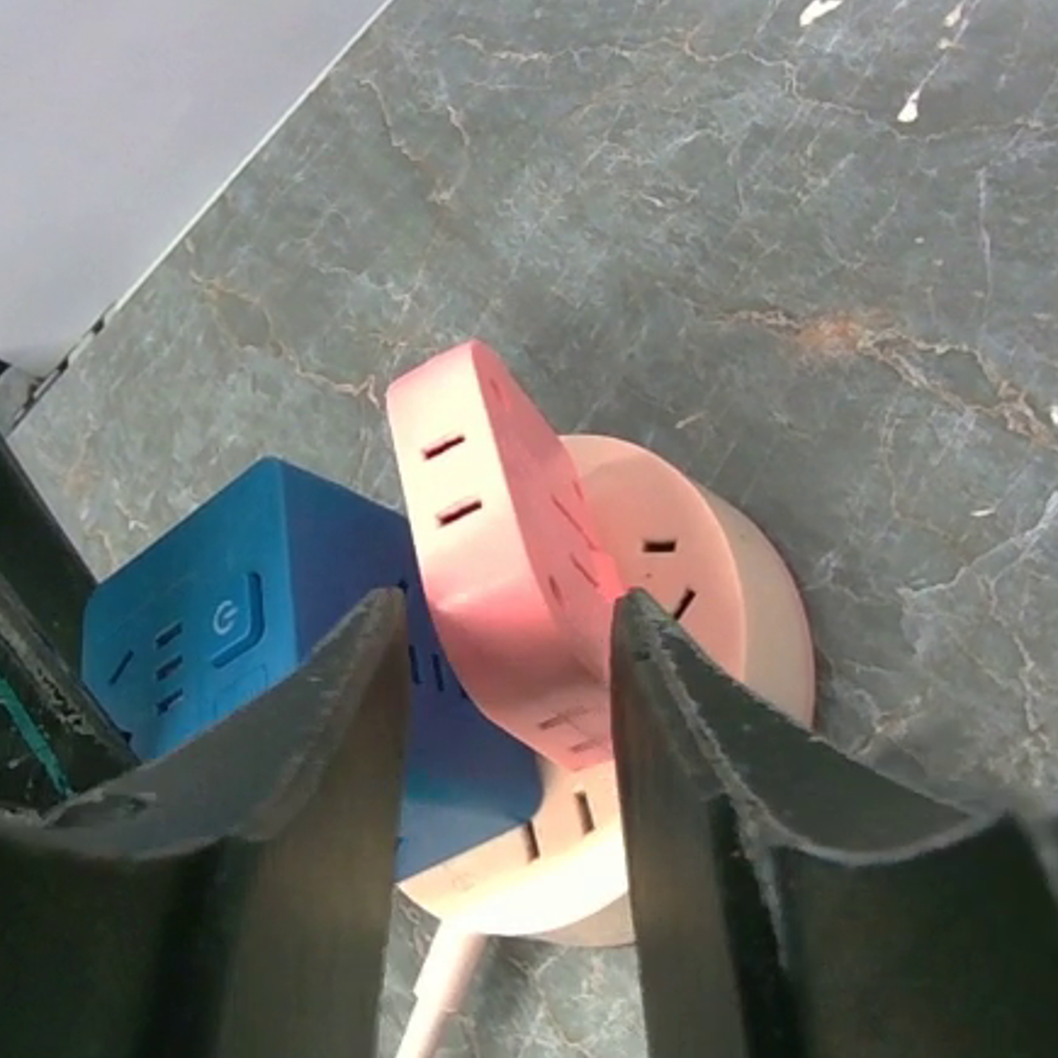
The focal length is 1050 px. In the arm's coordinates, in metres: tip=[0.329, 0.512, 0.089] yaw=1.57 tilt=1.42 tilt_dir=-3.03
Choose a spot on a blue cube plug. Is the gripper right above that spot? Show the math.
Blue cube plug: pixel (220, 606)
Spot straight below the gripper: (508, 607)
Offset right in the picture ≈ -0.053 m
Offset up in the picture ≈ 0.009 m
Picture right, in the arm's axes = (cos(yaw), sin(yaw)) = (cos(1.57), sin(1.57)) = (0.001, 1.000)
Picture up, in the arm's axes = (-sin(yaw), cos(yaw)) = (-1.000, 0.001)
Move = offset right · picture right + offset up · picture up = -0.053 · (0.001, 1.000) + 0.009 · (-1.000, 0.001) = (-0.009, -0.053) m
Goal = tip + move = (0.329, 0.512) + (-0.009, -0.053) = (0.320, 0.459) m
Length of the move = √((-0.009)² + (-0.053)²) = 0.054 m
Lined up (within 0.02 m)? 0.054 ≥ 0.02, so no
